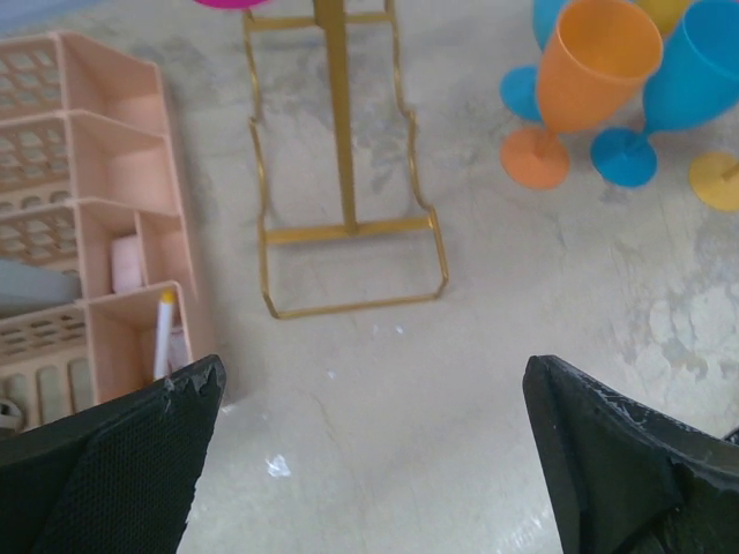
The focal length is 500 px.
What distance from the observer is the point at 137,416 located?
10.3 cm

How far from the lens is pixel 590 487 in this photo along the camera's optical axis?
0.104 meters

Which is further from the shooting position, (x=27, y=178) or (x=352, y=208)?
(x=27, y=178)

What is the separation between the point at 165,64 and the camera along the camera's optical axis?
0.535 meters

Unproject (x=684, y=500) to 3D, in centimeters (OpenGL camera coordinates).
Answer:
(4.7, -3.3, -6.9)

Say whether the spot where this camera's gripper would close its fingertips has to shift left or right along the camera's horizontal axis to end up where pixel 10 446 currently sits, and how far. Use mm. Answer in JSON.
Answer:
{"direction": "left", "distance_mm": 63}

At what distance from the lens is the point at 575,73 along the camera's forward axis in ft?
1.153

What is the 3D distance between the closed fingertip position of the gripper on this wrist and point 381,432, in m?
0.287

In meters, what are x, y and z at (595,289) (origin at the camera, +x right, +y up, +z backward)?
(0.219, -0.012, -0.464)

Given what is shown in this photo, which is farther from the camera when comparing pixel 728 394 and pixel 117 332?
pixel 728 394

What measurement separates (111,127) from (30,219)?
0.101 m

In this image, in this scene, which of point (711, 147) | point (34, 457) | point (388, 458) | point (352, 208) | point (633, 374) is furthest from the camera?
point (711, 147)

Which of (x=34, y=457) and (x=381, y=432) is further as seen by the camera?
(x=381, y=432)

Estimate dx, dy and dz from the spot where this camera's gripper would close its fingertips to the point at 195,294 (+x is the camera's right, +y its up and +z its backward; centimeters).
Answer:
(-14.2, 1.2, -25.8)

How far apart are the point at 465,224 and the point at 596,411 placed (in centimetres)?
39.2

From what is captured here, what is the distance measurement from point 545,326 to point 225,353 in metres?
0.288

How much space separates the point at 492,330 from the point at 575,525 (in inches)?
13.46

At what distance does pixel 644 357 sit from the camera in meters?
0.443

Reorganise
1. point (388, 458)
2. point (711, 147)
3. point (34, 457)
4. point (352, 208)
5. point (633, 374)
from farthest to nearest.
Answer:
point (711, 147)
point (633, 374)
point (388, 458)
point (352, 208)
point (34, 457)

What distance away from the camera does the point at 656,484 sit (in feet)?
0.251

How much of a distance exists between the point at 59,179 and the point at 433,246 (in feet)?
1.143

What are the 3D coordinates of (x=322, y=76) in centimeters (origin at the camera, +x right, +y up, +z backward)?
(-4.9, 21.3, -53.5)

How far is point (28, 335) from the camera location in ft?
1.247

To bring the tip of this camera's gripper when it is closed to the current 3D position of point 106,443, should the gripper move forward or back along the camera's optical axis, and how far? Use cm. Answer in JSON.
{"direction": "back", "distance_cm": 5.5}

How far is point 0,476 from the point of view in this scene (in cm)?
7.0

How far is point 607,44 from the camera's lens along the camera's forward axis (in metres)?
0.391

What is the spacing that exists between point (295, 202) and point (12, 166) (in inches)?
9.39
